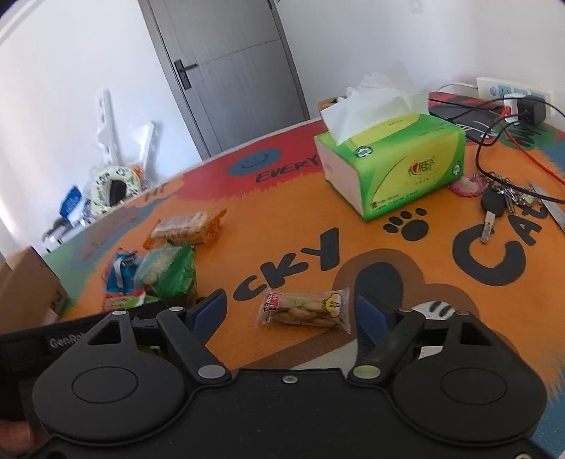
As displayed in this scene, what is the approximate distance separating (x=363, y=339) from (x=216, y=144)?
1.855 m

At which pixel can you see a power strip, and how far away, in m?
(489, 89), 0.355 m

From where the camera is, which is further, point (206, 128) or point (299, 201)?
point (206, 128)

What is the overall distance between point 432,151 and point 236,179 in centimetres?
27.6

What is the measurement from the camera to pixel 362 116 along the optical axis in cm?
21.9

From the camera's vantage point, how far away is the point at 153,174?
67.86 inches

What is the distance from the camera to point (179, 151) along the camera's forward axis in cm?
170.6

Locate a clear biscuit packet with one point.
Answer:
[305,309]

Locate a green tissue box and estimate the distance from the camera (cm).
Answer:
(392, 162), 19.6 cm

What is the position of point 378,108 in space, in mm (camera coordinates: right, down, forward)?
(82, -116, 216)

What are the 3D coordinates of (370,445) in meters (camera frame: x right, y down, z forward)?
(0.015, 0.038, 0.035)

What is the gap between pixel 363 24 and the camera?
70.5 centimetres

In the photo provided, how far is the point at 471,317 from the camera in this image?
76mm

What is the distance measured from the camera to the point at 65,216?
4.950 feet

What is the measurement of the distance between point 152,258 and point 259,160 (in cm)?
24.5

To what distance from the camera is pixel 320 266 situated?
205mm

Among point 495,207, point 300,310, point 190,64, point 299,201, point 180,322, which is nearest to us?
point 180,322

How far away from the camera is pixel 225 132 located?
1739 mm

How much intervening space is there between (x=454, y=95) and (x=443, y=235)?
50.2cm

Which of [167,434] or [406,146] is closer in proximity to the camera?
[167,434]
